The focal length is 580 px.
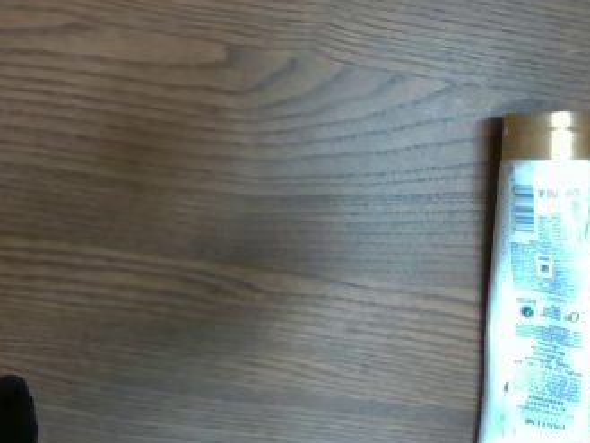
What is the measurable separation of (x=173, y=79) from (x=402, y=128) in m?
0.13

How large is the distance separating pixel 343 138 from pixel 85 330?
18.3cm

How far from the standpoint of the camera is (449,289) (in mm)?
341

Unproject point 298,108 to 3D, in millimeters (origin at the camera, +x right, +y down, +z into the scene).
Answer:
(3, -64, 330)

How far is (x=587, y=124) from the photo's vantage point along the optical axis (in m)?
0.30

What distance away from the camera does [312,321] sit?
0.34 m

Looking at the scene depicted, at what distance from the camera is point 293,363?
344 mm

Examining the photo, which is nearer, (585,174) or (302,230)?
(585,174)

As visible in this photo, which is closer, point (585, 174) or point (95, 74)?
point (585, 174)

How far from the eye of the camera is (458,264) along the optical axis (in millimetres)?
340

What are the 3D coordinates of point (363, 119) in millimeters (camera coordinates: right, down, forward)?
(40, -59, 331)

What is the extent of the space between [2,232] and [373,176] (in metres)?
0.21

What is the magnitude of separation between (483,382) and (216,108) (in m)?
0.22

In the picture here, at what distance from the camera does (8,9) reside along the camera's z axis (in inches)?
12.73

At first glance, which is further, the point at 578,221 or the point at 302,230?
the point at 302,230

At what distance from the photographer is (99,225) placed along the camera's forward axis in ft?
1.10

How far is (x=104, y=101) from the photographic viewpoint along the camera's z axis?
328mm

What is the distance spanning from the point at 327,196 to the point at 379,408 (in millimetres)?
130

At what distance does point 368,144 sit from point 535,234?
10.5 centimetres

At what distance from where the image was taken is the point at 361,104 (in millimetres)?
330

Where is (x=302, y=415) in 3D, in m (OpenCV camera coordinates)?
(0.005, 0.114, 0.347)
